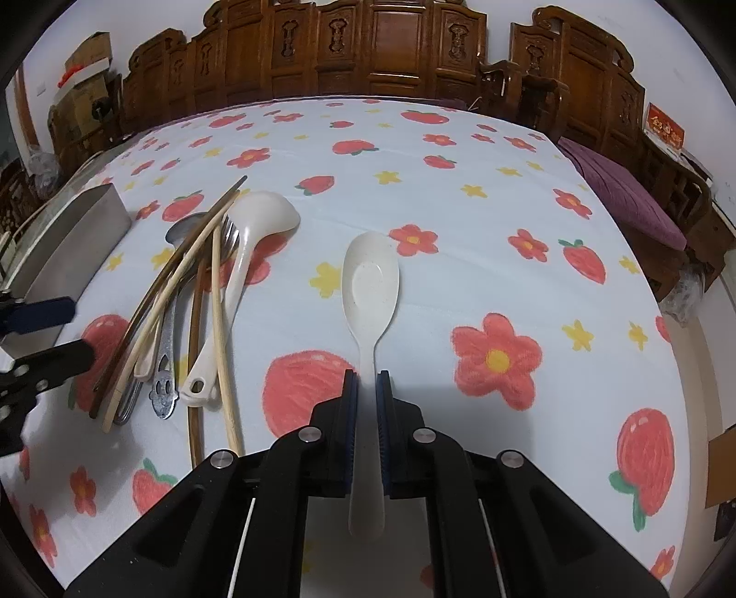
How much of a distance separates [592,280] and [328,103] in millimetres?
516

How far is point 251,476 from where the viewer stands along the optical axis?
0.217 ft

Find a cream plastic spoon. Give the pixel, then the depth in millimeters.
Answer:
[370,281], 161 millimeters

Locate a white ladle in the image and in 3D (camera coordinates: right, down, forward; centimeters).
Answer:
(262, 215), at (-7.0, -6.4, 17.5)

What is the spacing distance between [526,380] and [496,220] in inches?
5.44

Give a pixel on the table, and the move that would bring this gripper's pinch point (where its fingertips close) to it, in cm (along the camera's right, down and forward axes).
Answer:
(460, 193), offset (8.3, -14.1, 10.1)

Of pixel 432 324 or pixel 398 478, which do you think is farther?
pixel 432 324

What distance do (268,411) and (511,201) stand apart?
0.855 ft

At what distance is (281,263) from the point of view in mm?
178

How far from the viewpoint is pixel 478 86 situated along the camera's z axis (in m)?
0.764

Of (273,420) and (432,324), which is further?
(432,324)

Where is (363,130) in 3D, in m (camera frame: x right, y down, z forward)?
(-0.005, -0.240, 0.325)

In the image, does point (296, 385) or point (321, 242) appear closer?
point (296, 385)

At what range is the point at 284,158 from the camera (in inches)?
10.88

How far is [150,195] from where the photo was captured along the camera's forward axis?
25.6cm

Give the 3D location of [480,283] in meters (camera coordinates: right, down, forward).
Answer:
(0.072, -0.017, 0.168)

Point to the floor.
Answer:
(696,391)

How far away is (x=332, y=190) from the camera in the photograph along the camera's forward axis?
9.03 inches

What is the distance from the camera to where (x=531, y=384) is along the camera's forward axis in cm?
12.9

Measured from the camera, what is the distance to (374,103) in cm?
42.8

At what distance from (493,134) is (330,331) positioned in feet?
1.369
